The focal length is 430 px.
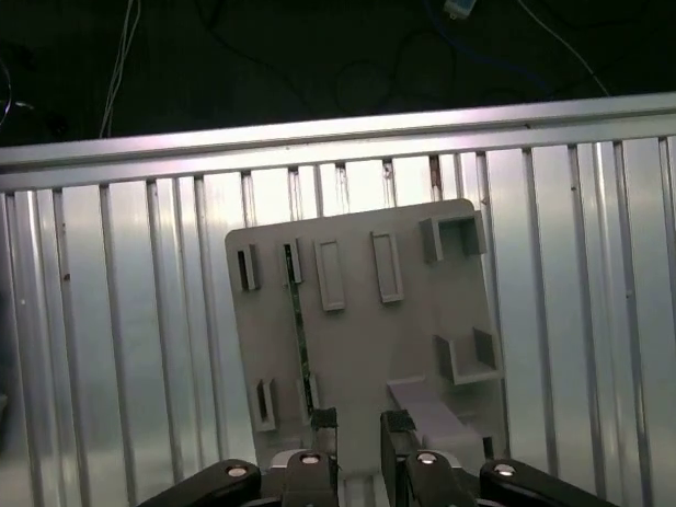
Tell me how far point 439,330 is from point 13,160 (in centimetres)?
38.1

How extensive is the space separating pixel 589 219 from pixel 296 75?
0.996 metres

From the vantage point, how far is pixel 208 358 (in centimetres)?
36.1

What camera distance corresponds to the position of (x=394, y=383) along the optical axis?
1.162ft

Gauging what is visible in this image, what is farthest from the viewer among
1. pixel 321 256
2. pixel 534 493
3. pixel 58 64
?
pixel 58 64

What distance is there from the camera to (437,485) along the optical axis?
99 mm

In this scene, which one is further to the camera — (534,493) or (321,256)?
(321,256)

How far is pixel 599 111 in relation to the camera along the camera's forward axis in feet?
1.215

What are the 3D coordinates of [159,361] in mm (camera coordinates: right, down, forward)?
(-150, 91, 359)

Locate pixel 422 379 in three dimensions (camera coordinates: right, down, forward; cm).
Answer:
(7.0, 10.4, 35.6)

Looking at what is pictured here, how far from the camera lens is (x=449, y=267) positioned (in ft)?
1.181

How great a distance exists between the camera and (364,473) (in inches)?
14.05

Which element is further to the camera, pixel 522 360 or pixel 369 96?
pixel 369 96

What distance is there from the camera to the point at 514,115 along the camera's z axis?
36.9 centimetres

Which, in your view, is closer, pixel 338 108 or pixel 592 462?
pixel 592 462

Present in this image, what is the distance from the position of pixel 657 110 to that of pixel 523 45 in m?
0.984

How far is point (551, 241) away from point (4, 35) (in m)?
1.499

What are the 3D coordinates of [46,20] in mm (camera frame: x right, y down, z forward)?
(-808, -647, 1193)

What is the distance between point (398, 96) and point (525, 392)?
99.3 centimetres

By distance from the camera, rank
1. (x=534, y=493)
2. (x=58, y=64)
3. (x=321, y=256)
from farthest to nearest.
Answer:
(x=58, y=64), (x=321, y=256), (x=534, y=493)

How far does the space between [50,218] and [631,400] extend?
0.517 m

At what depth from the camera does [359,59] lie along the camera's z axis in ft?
3.913

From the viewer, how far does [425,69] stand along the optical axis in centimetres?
119.7
